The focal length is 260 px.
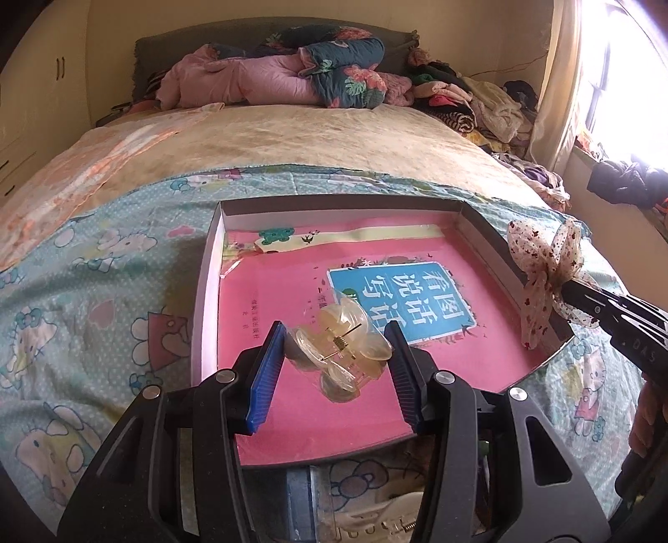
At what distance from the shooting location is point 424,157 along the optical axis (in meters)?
0.544

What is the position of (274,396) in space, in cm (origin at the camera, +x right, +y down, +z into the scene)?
(-3.7, 8.2, 14.4)

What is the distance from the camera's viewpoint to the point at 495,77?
1416 millimetres

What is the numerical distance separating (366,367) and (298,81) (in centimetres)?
112.2

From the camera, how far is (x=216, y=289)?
0.186 m

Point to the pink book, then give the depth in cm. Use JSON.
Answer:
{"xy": [292, 301], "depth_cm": 20.0}

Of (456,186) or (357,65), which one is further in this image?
(357,65)

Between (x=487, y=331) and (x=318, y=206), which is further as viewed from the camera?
(x=318, y=206)

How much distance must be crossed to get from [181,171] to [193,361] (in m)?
0.353

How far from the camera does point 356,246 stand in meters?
0.260

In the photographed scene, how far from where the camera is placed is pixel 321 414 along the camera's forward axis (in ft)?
0.457

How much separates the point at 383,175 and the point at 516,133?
5.028 ft

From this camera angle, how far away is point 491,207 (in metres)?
0.385

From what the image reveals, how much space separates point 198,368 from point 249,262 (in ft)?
0.395

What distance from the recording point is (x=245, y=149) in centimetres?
43.1

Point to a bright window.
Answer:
(626, 84)

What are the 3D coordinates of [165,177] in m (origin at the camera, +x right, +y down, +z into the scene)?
(-0.273, -0.144, 0.335)

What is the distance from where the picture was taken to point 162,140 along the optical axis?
49.4 cm

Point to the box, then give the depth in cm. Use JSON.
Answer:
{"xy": [211, 267], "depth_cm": 18.1}

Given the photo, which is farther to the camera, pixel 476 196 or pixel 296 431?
pixel 476 196
